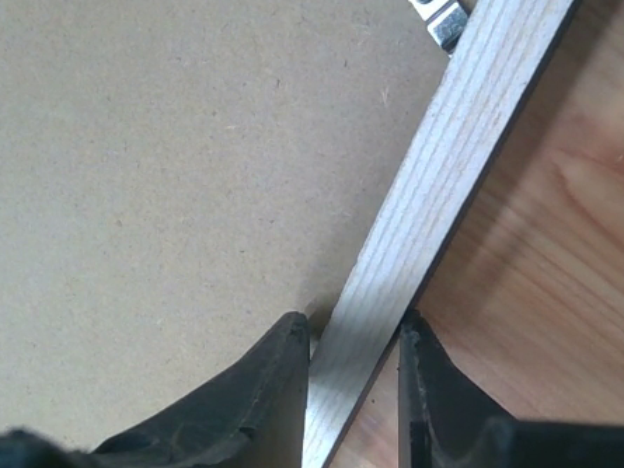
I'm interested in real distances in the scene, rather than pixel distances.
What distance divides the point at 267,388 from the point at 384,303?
0.051m

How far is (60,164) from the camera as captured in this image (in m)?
0.175

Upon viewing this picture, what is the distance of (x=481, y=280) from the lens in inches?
5.54

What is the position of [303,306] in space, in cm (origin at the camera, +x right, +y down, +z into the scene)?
(-0.2, 1.9, 15.9)

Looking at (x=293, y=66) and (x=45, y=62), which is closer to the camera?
(x=293, y=66)

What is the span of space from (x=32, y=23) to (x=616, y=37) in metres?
0.145

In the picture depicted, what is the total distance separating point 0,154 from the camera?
0.605ft

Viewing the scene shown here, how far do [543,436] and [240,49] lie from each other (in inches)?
5.02

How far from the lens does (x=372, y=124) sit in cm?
13.7

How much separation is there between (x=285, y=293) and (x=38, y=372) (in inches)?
3.87

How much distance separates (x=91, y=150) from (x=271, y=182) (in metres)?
0.053

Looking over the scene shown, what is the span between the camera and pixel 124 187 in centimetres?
16.8

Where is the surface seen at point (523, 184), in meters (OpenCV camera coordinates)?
(0.047, -0.011, 0.130)

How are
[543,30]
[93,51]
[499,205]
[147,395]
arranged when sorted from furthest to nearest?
[147,395] > [93,51] > [499,205] > [543,30]

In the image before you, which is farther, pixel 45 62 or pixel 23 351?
pixel 23 351

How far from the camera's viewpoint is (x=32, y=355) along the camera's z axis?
0.202 m

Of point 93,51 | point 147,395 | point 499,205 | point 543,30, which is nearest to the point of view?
point 543,30

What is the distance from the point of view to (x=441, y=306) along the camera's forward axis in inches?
5.80

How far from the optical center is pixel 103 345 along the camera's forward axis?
0.188m

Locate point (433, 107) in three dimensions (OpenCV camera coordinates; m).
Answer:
(0.025, -0.026, 0.123)

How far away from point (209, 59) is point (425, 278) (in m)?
0.073

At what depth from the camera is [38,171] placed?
17.9cm

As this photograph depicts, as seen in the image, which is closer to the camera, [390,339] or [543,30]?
[543,30]
